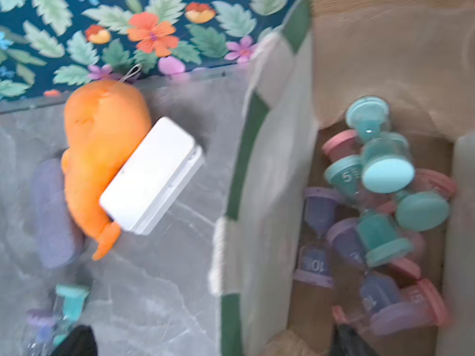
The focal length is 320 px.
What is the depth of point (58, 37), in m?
0.449
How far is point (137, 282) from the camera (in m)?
0.430
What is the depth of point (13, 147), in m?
0.579
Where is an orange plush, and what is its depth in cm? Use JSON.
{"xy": [105, 112], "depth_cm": 41.2}
